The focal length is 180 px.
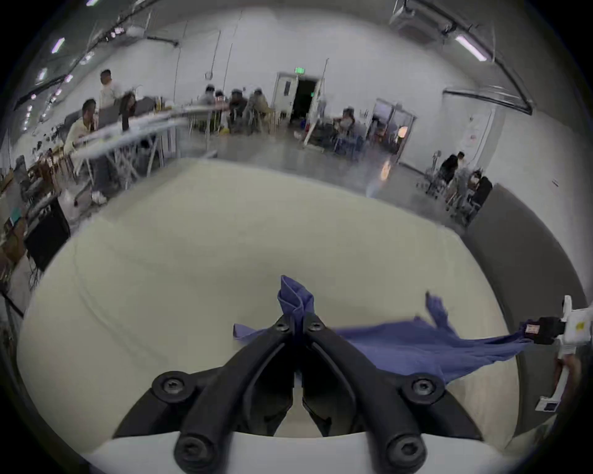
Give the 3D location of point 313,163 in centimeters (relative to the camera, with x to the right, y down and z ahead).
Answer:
(28.8, -127.0, 283.1)

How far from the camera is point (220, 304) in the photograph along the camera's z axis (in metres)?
0.323

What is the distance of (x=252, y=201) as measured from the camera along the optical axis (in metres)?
0.633

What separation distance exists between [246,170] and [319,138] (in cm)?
371.2

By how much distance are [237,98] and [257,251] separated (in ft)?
14.145

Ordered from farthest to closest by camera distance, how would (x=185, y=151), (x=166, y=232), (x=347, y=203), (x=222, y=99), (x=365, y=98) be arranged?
1. (x=365, y=98)
2. (x=222, y=99)
3. (x=185, y=151)
4. (x=347, y=203)
5. (x=166, y=232)

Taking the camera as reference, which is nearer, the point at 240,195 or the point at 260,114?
the point at 240,195

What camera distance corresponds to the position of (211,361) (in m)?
0.235

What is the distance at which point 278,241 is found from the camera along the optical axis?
0.504 metres

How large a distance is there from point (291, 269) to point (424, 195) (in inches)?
175.23

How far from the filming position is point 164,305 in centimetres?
28.0

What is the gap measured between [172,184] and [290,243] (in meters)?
0.594

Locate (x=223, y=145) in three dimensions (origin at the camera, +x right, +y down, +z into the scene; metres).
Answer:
(-1.366, -1.730, 2.821)

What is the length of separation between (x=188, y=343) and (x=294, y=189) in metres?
0.708

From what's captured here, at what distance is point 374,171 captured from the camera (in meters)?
3.538

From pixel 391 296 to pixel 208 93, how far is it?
16.303 feet

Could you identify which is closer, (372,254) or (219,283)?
(219,283)

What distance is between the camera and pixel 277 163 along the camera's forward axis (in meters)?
2.456

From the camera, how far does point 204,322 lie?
286mm

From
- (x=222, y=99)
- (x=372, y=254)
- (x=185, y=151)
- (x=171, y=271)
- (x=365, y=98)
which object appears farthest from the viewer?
(x=365, y=98)

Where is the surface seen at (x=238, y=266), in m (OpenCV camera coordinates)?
(-0.142, 0.071, 0.407)

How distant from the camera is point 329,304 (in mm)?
380

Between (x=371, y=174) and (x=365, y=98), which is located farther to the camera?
(x=365, y=98)
